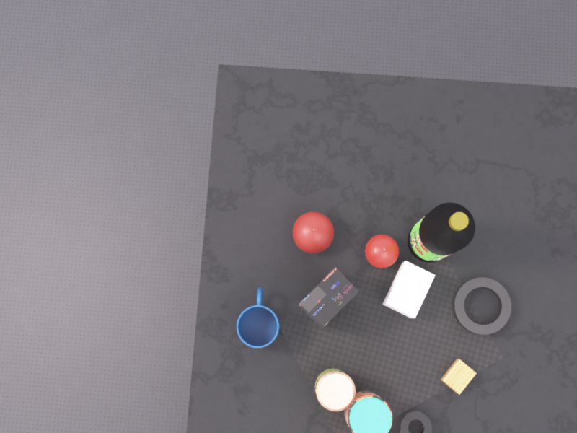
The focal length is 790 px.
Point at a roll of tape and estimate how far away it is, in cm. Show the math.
Location: (500, 296)
Endpoints: (452, 305), (511, 305)
Size in pixels = 511 − 452 = 59 px
Physical size ≈ 11.7 cm
Depth = focal length × physical size / size in pixels = 790 × 11.7 / 59 = 156.7 cm
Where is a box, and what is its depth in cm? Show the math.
Location: (408, 289)
Endpoints: (398, 312), (419, 267)
Size in pixels = √((419 − 398)² + (312 − 267)²) = 50 px
Physical size ≈ 9.7 cm
Depth = focal length × physical size / size in pixels = 790 × 9.7 / 50 = 153.3 cm
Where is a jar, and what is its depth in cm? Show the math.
Location: (368, 413)
Endpoints: (344, 411), (391, 411)
Size in pixels = 391 − 344 = 47 px
Physical size ≈ 8.9 cm
Depth = focal length × physical size / size in pixels = 790 × 8.9 / 47 = 149.6 cm
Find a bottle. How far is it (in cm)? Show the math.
Location: (441, 232)
Endpoints: (430, 211), (451, 253)
Size in pixels = √((451 − 430)² + (253 − 211)²) = 47 px
Physical size ≈ 8.3 cm
Depth = focal length × physical size / size in pixels = 790 × 8.3 / 47 = 139.5 cm
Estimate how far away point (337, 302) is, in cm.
145.4
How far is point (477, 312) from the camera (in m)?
1.605
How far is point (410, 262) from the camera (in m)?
1.621
